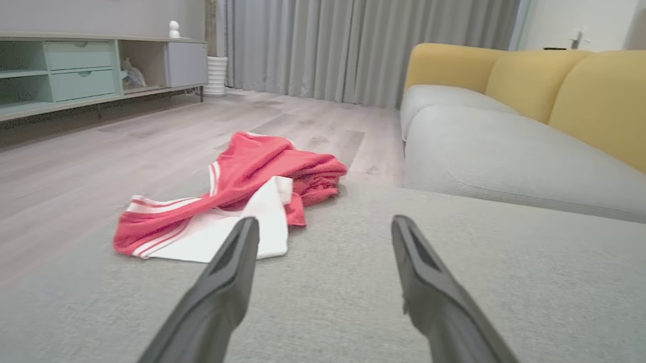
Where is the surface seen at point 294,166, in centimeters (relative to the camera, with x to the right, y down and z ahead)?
(-3.4, -1.7, 39.9)

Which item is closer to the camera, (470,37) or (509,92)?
(509,92)

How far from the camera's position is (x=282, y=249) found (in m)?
0.304

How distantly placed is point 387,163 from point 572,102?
863 millimetres

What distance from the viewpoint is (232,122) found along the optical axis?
94.33 inches

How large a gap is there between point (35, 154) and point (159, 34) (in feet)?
5.506

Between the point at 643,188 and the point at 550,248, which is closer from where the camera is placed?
the point at 550,248

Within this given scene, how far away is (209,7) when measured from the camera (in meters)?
3.114

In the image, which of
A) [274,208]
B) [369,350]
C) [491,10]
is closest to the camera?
[369,350]

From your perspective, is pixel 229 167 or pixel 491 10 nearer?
pixel 229 167

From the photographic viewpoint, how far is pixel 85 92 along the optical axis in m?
1.835

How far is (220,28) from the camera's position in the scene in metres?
3.755

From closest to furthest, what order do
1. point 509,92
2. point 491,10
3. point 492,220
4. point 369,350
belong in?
point 369,350, point 492,220, point 509,92, point 491,10

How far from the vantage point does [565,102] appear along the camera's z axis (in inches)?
57.18

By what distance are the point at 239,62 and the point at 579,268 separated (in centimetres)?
402.6

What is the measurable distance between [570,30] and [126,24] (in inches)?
118.98

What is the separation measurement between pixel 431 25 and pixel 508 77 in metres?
1.516

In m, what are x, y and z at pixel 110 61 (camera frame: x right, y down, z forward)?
(-1.224, -0.694, 1.961)

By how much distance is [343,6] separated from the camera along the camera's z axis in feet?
11.581

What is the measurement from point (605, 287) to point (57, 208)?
4.648ft

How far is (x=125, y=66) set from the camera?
7.726 feet

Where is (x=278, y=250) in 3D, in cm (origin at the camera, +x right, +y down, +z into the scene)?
(-4.0, 6.2, 30.2)

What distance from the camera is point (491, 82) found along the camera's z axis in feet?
8.388
